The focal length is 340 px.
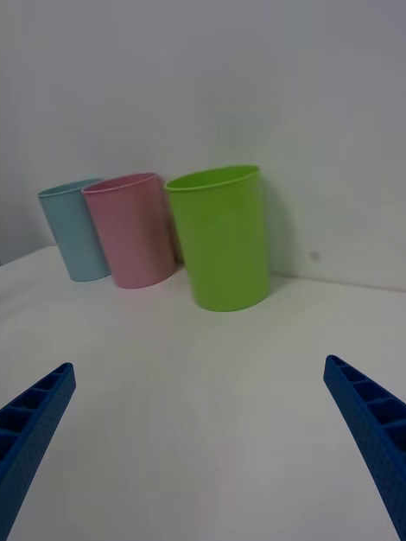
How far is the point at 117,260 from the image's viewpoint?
70.5 centimetres

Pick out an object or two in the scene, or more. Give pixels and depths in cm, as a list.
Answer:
- green bin (220,236): 51.5 cm

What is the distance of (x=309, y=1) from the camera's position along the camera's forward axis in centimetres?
41.7

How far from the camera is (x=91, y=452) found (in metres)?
0.384

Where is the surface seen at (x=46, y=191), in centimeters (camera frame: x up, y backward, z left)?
(19.1, -81.2, 37.9)

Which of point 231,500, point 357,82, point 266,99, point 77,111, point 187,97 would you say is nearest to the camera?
point 231,500

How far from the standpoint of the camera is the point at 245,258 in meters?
0.543

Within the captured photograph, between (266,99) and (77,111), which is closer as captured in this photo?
(266,99)

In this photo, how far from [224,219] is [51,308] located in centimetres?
44.3

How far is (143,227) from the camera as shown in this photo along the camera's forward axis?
0.671m

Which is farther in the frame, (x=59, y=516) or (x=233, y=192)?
(x=233, y=192)

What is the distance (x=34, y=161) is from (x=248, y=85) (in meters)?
0.729

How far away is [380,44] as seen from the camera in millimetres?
400

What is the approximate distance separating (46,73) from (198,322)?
683 millimetres

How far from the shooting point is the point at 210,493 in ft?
1.053

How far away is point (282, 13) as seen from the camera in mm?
443

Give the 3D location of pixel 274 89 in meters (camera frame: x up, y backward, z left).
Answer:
(0.268, -0.501, -0.105)

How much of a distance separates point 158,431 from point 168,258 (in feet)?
1.377
